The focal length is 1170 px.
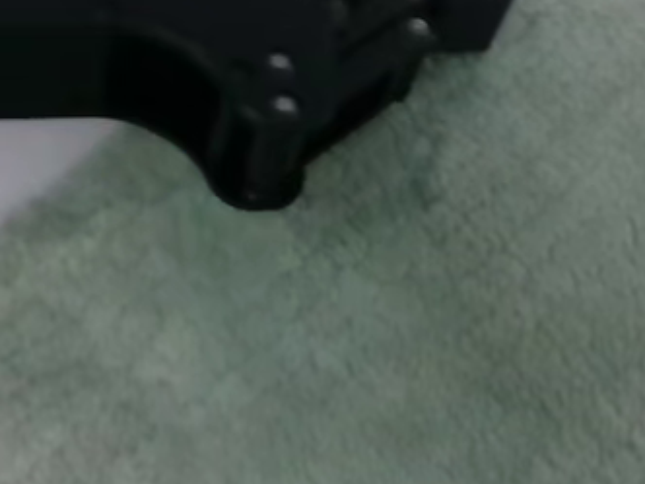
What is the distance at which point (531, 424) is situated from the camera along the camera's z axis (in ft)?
0.72

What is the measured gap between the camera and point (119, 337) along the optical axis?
0.24 meters

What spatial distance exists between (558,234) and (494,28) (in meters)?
0.05

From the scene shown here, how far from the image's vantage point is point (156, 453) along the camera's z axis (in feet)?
0.75

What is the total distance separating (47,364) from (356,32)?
0.299 ft

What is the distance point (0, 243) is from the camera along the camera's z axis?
0.845 feet

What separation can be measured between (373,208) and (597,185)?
1.84 inches

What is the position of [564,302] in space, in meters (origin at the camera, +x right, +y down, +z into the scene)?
(0.048, 0.012, 0.230)

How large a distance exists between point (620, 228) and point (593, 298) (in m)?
0.02

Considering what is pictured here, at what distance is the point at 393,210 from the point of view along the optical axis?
245 mm

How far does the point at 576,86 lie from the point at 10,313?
128 millimetres

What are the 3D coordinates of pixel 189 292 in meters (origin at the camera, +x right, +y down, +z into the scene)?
(-0.027, 0.010, 0.245)

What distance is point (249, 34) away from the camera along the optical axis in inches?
8.05

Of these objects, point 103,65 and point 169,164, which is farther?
point 169,164

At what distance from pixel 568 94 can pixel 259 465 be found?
0.10 meters

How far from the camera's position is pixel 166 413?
233mm

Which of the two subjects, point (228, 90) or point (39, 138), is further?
point (39, 138)

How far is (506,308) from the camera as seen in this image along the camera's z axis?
0.760 feet

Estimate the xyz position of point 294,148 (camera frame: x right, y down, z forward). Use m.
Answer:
(-0.005, -0.016, 0.206)

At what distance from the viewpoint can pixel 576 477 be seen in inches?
8.42
